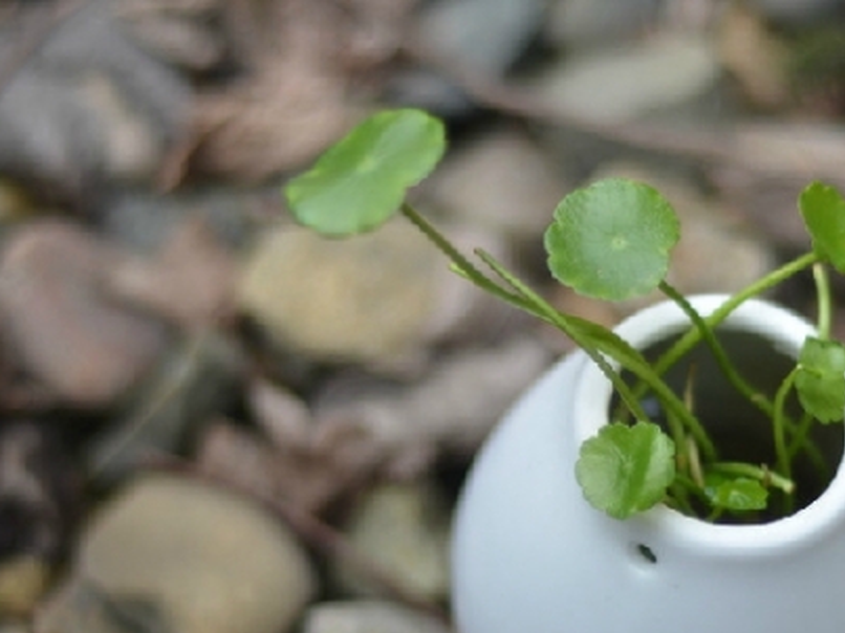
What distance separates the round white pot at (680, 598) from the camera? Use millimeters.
Looks like 347 millimeters.
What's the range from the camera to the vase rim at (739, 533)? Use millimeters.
About 341 millimeters.
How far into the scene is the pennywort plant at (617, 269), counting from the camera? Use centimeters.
Approximately 33.6 centimeters.
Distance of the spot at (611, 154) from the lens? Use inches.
It's roughly 20.0 inches from the lens.
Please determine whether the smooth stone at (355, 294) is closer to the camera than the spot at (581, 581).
No.
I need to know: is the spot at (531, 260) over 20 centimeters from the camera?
Yes.
